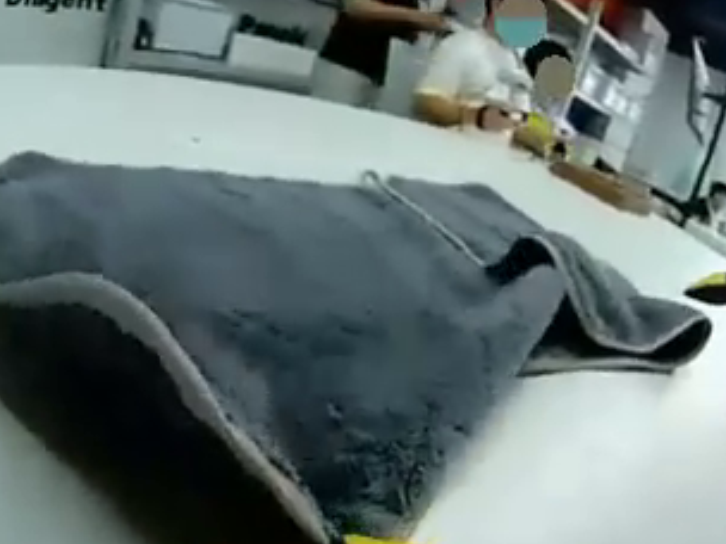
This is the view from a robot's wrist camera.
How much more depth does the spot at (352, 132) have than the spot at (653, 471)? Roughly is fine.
62cm

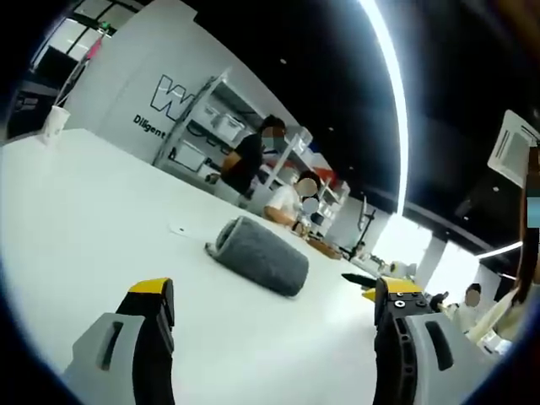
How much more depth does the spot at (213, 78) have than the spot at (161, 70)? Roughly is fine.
55cm

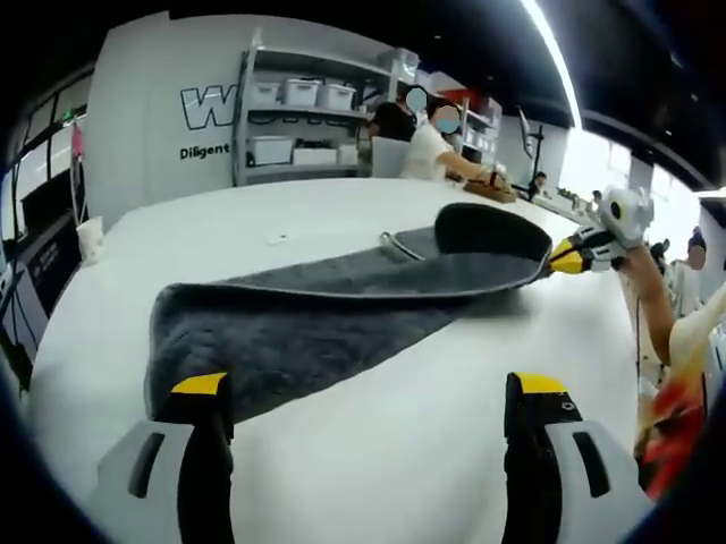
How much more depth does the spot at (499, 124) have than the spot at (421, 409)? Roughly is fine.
381cm

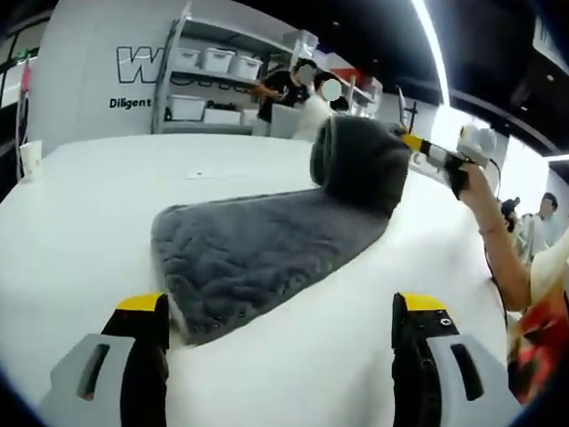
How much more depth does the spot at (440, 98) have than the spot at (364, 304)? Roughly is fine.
335cm

